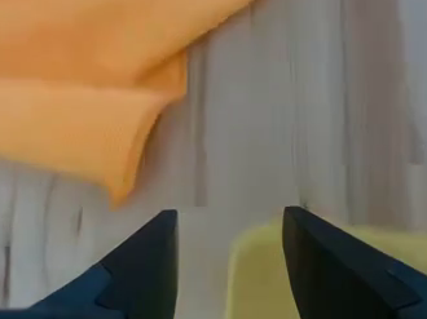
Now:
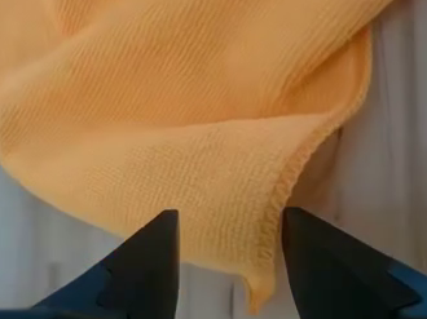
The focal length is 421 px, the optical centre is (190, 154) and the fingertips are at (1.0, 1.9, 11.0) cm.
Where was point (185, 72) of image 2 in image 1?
[65, 54]
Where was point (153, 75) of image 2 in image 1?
[39, 52]
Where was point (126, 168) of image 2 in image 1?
[19, 109]
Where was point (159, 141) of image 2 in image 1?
[47, 93]
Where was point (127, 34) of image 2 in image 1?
[19, 22]
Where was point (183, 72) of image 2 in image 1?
[63, 54]
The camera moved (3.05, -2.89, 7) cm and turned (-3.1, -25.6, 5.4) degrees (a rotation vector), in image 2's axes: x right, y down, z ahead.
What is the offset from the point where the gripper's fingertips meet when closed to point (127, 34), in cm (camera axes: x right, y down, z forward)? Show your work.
In image 1: (19, 22)
Lens distortion: small
Without the rotation = (19, 22) rotated by (3.1, 25.6, -5.4) degrees = (203, 15)
Disparity in x = 203 - 127 = 76 px
Pixels from centre = 203 - 190 = 13 px
Depth = (focal length · move right - pixels from centre · move ahead) / disparity = (421 · 3.05 - 13 · 7) / 76 = (1284.05 - 91) / 76 = 1193.05 / 76 = 15.7 cm
Right of the camera = (x - centre x) · depth / focal length = (127 - 190) · 15.7 / 421 = -2.3 cm
Down from the camera = (y - centre y) · depth / focal length = (34 - 154) · 15.7 / 421 = -4.5 cm
From the fingertips = (right, down, depth) - fingertips = (-2.3, -4.5, 15.7) - (1.0, 1.9, 11.0) = (-3.3, -6.4, 4.7) cm
Would the fingertips close on that exact spot? no
